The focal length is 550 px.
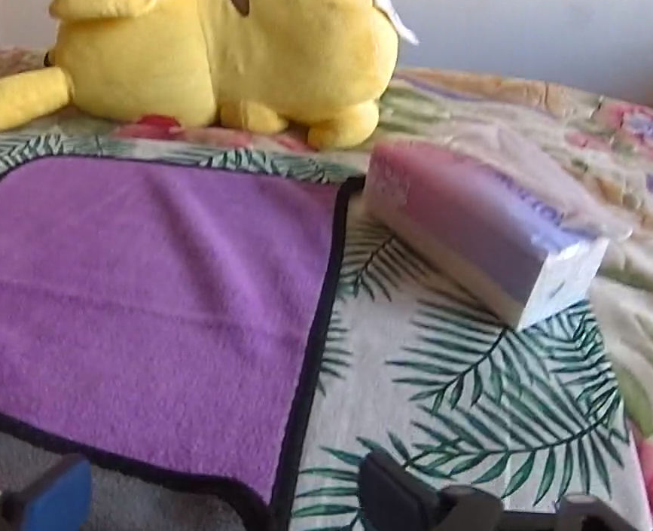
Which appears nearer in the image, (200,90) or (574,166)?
(200,90)

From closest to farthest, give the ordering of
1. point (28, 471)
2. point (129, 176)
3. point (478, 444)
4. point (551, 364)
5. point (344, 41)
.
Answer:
point (28, 471)
point (478, 444)
point (551, 364)
point (129, 176)
point (344, 41)

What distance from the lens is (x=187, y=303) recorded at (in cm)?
28.0

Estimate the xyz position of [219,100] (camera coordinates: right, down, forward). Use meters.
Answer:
(-0.103, -0.170, 0.545)

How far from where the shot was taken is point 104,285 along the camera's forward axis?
0.936 feet

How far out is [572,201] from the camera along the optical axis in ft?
1.02

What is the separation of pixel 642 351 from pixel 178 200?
0.33m

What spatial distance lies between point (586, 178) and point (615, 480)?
1.370 ft

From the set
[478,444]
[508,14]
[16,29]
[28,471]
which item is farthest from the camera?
[16,29]

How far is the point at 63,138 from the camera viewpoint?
1.530ft

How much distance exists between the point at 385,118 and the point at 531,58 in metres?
1.00

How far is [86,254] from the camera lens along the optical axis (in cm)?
30.9

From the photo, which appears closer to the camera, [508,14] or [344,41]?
[344,41]

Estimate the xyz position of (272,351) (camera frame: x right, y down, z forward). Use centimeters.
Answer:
(-2.5, 4.0, 26.0)

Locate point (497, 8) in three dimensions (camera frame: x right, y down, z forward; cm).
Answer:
(47.7, -68.6, 133.3)

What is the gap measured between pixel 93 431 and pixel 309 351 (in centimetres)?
10.7

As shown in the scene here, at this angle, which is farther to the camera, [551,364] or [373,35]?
[373,35]

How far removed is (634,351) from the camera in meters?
0.33

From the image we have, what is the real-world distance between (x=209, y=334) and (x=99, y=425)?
7.4 centimetres

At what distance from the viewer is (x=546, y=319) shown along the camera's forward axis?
0.32 meters

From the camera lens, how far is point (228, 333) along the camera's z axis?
266mm

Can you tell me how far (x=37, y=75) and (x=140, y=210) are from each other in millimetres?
279

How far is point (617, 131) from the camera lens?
0.70m
